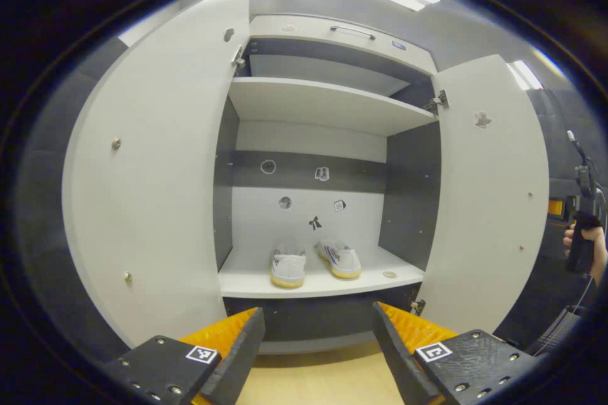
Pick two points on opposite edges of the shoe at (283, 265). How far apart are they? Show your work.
Actual size ≈ 7.2 cm
Opposite edges: (271, 265), (304, 267)
Size in pixels = √((304 - 271)² + (267 - 265)²) = 33 px
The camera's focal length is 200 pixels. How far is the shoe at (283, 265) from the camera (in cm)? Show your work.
Depth = focal length × actual size / size in pixels = 200 × 7.2 / 33 = 43.6 cm
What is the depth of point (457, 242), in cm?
37.6
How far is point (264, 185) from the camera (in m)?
0.643
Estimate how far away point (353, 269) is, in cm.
46.1
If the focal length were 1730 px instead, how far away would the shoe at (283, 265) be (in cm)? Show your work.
Depth = focal length × actual size / size in pixels = 1730 × 7.2 / 33 = 377.5 cm
